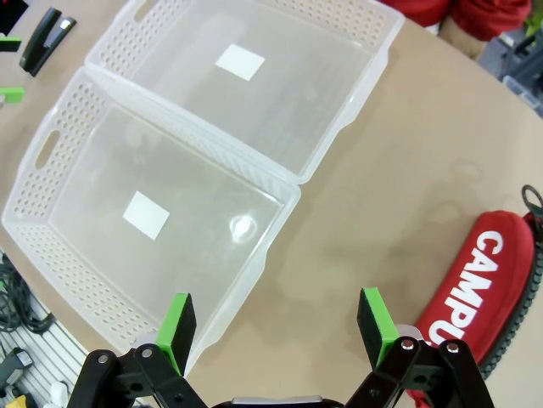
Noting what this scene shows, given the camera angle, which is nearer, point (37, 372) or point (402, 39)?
point (402, 39)

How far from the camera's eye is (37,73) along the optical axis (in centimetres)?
35.7

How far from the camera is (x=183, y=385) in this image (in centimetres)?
7.6

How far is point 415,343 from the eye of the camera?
9.0 centimetres

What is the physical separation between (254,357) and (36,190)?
31.8 cm

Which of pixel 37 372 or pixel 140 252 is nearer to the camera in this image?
pixel 140 252

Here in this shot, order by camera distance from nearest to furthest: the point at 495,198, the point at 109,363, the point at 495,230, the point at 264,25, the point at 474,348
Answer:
1. the point at 109,363
2. the point at 474,348
3. the point at 495,230
4. the point at 495,198
5. the point at 264,25

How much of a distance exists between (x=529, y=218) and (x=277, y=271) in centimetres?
26.2

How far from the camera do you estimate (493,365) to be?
18.5 cm

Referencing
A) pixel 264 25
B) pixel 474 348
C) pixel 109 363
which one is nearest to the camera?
pixel 109 363

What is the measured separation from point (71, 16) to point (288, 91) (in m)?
0.410

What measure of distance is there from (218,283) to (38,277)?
10.56 inches

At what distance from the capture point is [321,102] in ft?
1.041

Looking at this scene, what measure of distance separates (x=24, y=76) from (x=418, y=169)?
23.90 inches

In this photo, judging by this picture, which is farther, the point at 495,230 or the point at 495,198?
the point at 495,198

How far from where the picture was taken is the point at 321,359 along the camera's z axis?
0.957 ft

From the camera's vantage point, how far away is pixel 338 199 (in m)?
0.310

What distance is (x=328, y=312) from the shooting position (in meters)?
0.297

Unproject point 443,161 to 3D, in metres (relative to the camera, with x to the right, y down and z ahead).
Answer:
(0.187, -0.054, 0.304)

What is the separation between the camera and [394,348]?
9.1 cm

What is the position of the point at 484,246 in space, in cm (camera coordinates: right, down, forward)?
(21.1, 3.7, 25.9)

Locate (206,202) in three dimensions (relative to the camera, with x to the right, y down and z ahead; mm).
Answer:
(-71, -7, 314)

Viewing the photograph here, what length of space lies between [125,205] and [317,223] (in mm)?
214
